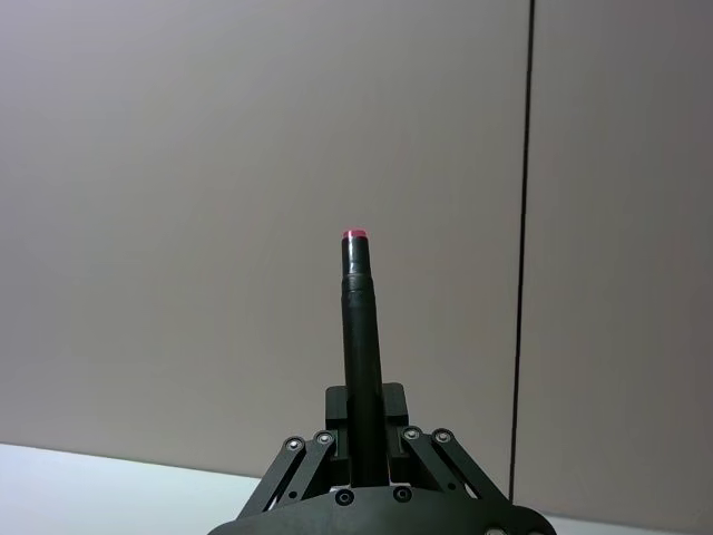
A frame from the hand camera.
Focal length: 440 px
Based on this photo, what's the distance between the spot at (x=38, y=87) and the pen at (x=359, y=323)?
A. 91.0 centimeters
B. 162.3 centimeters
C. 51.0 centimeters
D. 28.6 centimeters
C

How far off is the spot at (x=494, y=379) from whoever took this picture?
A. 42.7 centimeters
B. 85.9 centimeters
A

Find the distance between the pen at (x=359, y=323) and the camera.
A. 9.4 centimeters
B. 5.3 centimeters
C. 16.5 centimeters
C

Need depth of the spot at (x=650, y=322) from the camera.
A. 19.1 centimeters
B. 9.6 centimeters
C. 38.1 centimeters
C

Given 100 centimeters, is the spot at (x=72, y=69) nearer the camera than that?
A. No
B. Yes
B

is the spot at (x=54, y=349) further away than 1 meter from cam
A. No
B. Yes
A

